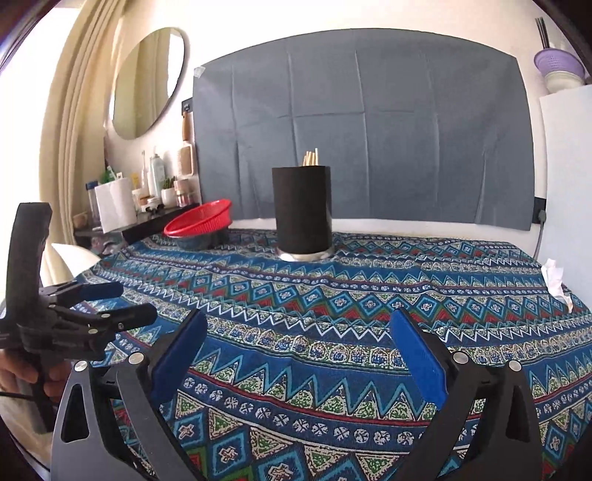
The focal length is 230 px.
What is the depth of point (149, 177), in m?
0.772
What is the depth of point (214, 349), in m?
0.203
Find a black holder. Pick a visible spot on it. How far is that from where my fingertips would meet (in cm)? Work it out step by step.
Where the fingertips would meet: at (297, 309), depth ≈ 12.9 cm
Black holder: at (300, 189), depth ≈ 37.0 cm
Forward = object depth - fingertip depth = 37.0 - 12.9 = 24.1 cm
Right of the fingertips ≈ 0.8 cm
Down from the fingertips ≈ -13.0 cm
Distance = √(forward² + right² + down²) = √(24.1² + 0.8² + (-13.0)²) = 27.4 cm
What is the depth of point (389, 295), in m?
0.275
